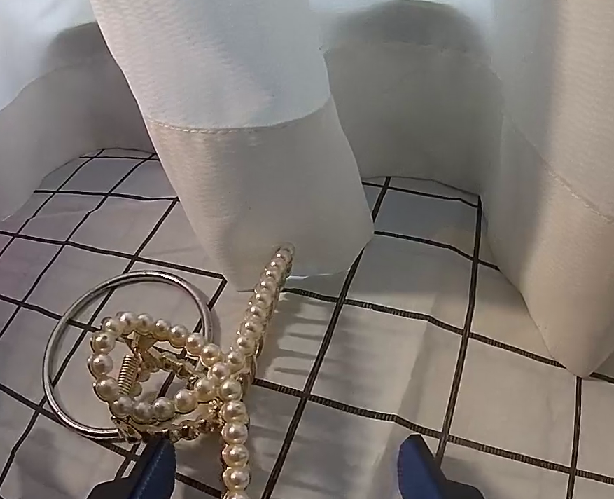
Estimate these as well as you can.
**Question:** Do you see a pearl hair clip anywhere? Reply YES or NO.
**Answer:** YES

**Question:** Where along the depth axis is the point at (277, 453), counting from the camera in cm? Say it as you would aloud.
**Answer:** twelve centimetres

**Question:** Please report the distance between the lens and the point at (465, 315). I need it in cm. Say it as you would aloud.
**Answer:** fifteen centimetres

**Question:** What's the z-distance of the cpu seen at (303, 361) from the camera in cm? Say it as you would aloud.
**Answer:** no cpu in view

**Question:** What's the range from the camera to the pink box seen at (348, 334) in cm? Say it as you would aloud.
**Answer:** no pink box visible

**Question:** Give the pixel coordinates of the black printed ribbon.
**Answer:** not in view

